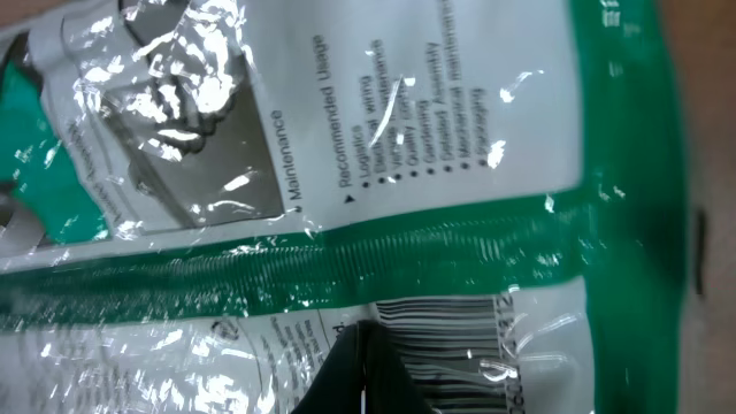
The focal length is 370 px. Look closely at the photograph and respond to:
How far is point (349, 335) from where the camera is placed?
8.4 centimetres

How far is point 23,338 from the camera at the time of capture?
0.400 feet

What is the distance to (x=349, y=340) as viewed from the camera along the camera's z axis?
81mm

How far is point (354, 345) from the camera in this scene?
3.13 inches

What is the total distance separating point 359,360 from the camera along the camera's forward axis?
0.249ft
